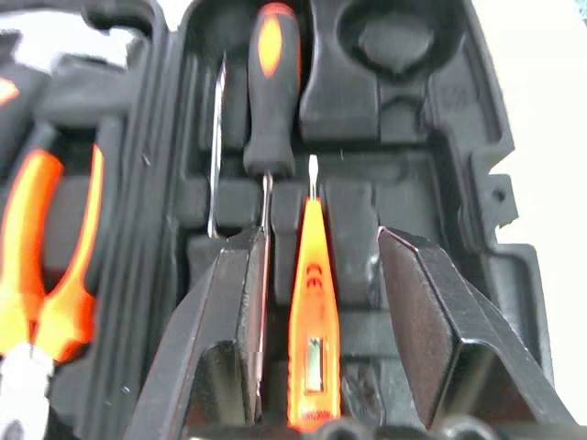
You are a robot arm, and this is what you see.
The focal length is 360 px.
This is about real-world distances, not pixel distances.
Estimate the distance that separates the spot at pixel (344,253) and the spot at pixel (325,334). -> ~0.032 m
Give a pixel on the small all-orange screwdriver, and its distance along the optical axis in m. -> (312,303), 0.127 m
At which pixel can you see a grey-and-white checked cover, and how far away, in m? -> I can't spot any grey-and-white checked cover.
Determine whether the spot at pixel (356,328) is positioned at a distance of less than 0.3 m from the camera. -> yep
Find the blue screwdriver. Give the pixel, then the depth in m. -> I can't answer that: there isn't a blue screwdriver in the photo.
